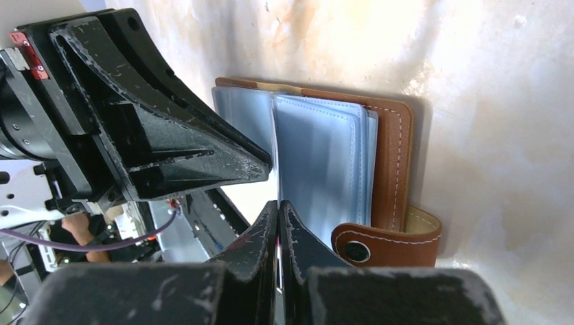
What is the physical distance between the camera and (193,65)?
0.266 m

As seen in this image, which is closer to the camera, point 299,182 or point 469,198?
point 469,198

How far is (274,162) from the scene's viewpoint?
17.9 cm

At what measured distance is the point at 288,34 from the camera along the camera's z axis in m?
0.147

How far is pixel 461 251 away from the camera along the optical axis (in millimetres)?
105

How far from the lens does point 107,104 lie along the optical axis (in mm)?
152

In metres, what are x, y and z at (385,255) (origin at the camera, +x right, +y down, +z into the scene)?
(0.036, 0.034, 0.109)

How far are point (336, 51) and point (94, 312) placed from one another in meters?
0.121

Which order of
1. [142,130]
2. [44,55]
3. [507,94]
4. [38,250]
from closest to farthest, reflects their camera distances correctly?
[507,94] < [44,55] < [142,130] < [38,250]

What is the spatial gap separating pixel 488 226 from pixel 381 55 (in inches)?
2.70

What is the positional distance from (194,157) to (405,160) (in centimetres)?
11.6

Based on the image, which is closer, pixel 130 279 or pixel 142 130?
pixel 130 279

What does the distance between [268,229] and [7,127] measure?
0.164 meters

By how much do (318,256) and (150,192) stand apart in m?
0.138

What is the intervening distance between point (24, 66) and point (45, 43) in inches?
0.54

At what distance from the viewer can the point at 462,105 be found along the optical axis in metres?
0.090

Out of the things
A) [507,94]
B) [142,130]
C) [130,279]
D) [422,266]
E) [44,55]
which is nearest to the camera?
[130,279]

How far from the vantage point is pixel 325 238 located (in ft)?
0.520

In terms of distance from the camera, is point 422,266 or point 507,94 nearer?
point 507,94

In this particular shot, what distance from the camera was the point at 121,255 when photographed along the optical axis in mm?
1464

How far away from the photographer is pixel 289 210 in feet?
0.410

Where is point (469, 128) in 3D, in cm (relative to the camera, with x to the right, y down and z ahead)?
(5.6, -1.1, 9.0)

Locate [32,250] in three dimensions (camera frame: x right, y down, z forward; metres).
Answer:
(-0.609, 0.210, 0.702)
